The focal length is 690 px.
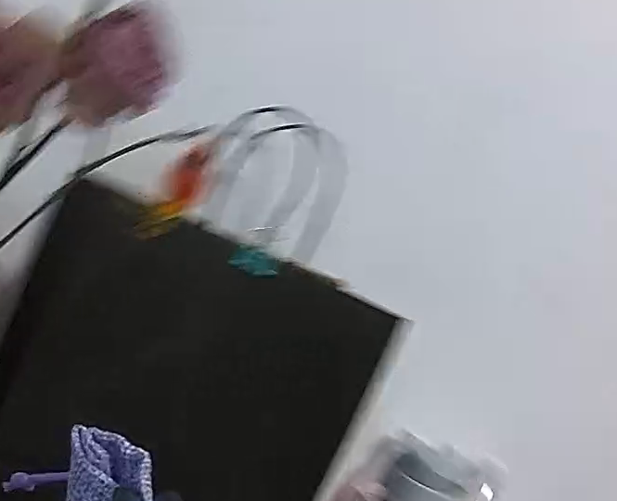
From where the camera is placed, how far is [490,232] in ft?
2.193

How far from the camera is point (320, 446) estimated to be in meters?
0.502

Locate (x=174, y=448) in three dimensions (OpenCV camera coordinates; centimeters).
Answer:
(-9.2, 13.9, 46.7)

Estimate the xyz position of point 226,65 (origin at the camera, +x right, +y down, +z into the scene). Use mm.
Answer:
(-60, -147, 535)

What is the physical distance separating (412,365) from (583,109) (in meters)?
0.327

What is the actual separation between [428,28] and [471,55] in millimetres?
53

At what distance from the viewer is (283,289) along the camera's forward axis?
0.487 metres

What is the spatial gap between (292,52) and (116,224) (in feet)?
0.729

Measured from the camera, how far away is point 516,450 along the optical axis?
747 millimetres

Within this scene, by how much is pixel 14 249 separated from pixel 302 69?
0.894ft

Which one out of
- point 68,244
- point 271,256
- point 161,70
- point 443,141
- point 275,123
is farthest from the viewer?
point 443,141

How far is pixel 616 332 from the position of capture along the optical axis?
77.6 centimetres

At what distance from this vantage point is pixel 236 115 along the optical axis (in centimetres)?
54.5

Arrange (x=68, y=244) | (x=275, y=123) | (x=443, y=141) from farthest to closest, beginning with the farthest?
(x=443, y=141)
(x=275, y=123)
(x=68, y=244)

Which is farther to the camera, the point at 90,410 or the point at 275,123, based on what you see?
the point at 275,123

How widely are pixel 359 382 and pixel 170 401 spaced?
14.0 cm

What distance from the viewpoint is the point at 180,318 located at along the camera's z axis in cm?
45.8

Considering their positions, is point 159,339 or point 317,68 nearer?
point 159,339

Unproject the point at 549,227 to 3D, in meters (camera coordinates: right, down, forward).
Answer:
(0.255, -0.029, 0.700)

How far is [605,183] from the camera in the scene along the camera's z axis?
0.723m

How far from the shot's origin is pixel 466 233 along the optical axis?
0.657 metres

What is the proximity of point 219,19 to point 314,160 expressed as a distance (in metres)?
0.140

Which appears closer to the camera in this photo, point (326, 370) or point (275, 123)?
point (326, 370)
